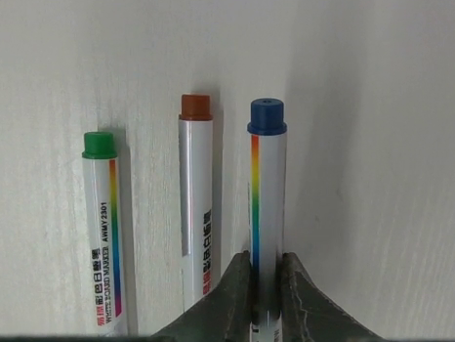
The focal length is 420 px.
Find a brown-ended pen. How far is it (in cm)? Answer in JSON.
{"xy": [195, 196], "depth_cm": 14.0}
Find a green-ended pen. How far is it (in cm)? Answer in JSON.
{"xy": [101, 235], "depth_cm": 14.2}
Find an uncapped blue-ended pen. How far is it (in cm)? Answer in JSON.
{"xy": [268, 193], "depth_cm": 12.3}
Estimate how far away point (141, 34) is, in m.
0.133
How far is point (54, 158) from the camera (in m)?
0.143
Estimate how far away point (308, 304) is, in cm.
9.6
